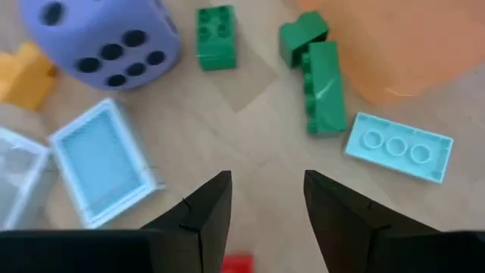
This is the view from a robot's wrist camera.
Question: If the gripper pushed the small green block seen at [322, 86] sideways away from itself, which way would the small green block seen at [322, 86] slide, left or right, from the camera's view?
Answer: right

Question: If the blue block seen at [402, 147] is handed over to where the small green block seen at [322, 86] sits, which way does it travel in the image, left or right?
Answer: left

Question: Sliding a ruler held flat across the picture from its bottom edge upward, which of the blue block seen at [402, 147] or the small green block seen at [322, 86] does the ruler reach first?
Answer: the blue block

